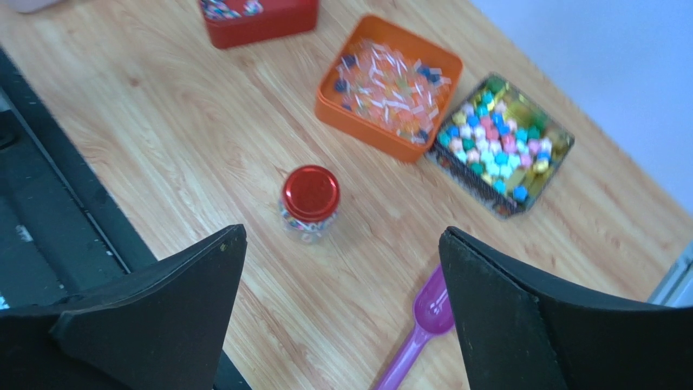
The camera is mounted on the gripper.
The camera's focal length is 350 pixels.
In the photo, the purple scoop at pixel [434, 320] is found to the right of the gripper.
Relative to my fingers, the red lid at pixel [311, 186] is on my left.
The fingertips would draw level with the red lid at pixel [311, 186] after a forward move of 15.9 centimeters.
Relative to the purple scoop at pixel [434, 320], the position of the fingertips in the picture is higher.
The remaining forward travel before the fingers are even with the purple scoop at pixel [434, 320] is 8.0 centimeters.
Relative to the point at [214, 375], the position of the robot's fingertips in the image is higher.
